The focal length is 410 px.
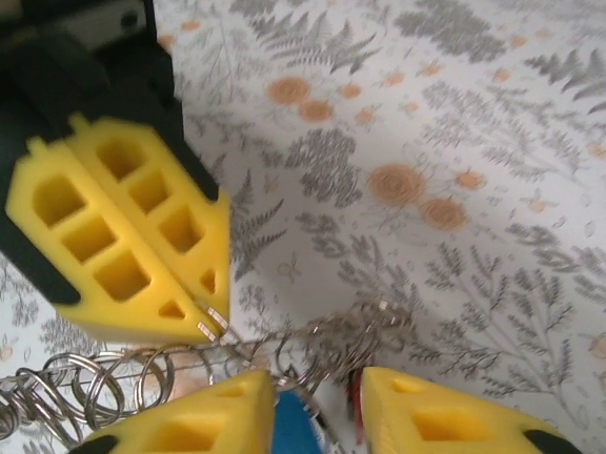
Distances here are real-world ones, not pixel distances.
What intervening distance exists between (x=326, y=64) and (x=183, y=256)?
33.8cm

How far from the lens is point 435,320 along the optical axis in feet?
0.79

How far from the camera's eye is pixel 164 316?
106mm

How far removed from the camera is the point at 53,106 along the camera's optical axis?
10.2 centimetres

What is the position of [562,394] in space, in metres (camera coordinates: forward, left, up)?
(0.209, -0.136, -0.088)

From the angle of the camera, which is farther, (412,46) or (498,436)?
(412,46)

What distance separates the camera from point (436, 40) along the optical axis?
1.328 ft

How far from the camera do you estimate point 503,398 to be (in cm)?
21.2

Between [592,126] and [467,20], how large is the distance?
0.590ft

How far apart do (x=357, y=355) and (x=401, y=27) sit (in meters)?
0.35

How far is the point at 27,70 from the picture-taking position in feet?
0.34

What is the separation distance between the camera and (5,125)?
101 mm

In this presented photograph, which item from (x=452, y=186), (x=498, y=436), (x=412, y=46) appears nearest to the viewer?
(x=498, y=436)

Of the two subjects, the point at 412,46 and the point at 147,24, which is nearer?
the point at 147,24

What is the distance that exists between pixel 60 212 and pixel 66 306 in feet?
0.08

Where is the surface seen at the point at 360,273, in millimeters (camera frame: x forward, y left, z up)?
(264, -37, -30)

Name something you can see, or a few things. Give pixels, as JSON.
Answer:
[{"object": "blue key", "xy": [289, 441]}]

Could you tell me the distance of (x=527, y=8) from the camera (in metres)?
0.42
